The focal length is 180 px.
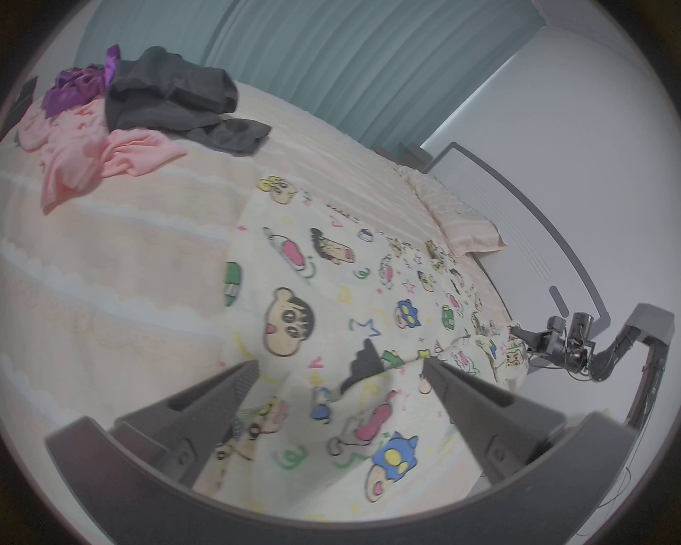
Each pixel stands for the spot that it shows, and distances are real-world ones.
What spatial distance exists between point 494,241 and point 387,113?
1233 millimetres

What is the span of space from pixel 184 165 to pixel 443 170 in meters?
1.500

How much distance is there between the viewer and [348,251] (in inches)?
8.97

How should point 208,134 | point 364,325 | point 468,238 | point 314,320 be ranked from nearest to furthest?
point 314,320
point 364,325
point 208,134
point 468,238

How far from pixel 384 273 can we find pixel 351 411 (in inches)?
7.11

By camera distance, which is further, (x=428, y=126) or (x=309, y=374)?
(x=428, y=126)

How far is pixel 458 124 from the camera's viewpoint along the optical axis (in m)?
1.064

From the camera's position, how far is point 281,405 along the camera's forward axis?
87mm

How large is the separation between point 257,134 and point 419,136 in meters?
1.727

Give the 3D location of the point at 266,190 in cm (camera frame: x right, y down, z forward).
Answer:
(-8.3, -9.5, 19.2)

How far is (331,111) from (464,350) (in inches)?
60.89

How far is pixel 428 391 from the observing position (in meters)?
0.150

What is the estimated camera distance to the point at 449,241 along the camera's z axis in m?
0.672

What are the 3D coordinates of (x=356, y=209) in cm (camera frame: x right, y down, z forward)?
(3.0, -11.5, 32.2)

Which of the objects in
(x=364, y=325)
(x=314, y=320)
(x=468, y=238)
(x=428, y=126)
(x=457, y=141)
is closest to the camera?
(x=314, y=320)

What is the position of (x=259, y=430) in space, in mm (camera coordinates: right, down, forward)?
(-42, 83, 74)

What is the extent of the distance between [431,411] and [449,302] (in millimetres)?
242

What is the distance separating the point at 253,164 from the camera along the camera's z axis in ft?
0.732

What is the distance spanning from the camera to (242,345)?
0.101 metres

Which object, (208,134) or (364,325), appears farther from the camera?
(208,134)

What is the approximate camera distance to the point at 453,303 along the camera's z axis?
34.5 centimetres

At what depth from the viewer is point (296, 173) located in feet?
0.903

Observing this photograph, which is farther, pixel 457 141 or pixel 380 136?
pixel 380 136
